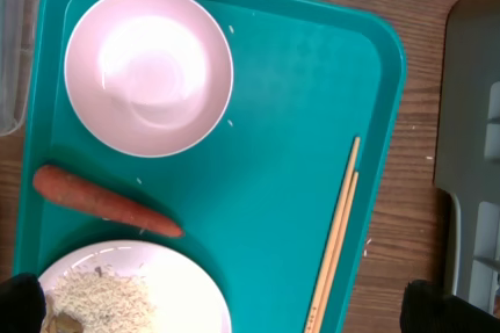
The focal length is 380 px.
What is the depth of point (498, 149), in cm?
28.9
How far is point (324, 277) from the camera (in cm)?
36.3
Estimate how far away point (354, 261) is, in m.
0.352
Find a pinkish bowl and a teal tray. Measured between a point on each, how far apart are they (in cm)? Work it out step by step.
Pinkish bowl: at (149, 60), depth ≈ 30.9 cm
Teal tray: at (247, 189), depth ≈ 34.1 cm
Difference across the image ≈ 13.6 cm
Depth difference = 34.1 - 30.9 = 3.2 cm
Distance = sqrt(difference across the image^2 + depth difference^2) = sqrt(13.6^2 + 3.2^2) = 14.0 cm
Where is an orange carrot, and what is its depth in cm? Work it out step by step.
Location: (69, 190)
Edges: (34, 175), (170, 236)
Apparent span = sqrt((170 - 34)^2 + (236 - 175)^2) = 149 px
Physical span ≈ 12.1 cm
Distance = focal length * physical span / apparent span = 380 * 12.1 / 149 = 30.9 cm
